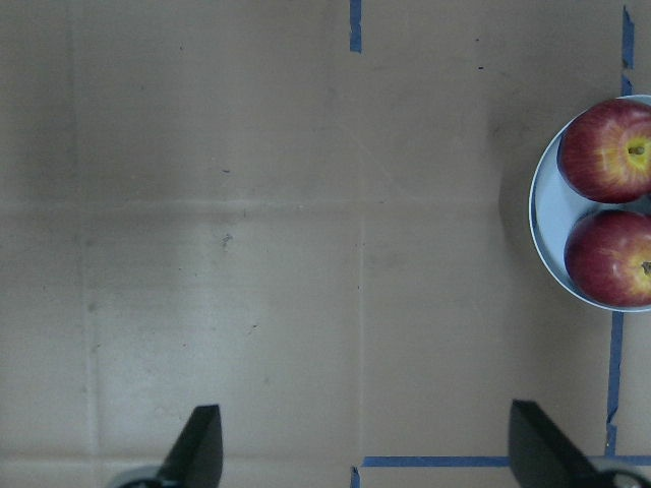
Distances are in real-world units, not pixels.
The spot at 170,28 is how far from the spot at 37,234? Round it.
22 centimeters.
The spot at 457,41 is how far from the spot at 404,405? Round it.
33 centimeters.
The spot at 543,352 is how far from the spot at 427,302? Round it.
11 centimeters.
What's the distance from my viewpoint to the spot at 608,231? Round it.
36 centimeters.
